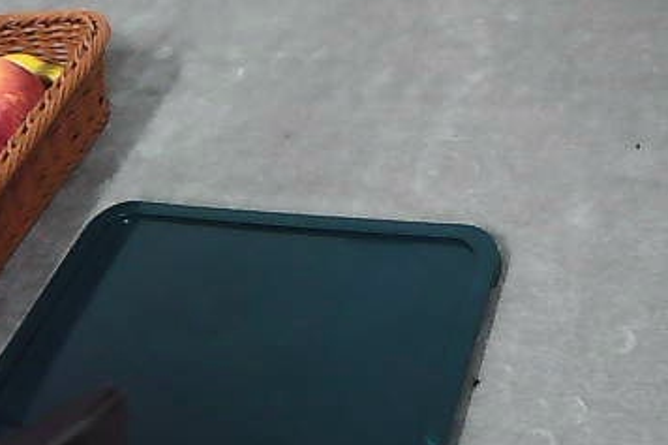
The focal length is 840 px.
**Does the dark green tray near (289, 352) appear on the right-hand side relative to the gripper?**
No

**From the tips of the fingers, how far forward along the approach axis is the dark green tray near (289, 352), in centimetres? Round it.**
27

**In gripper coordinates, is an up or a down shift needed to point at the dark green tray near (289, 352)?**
down

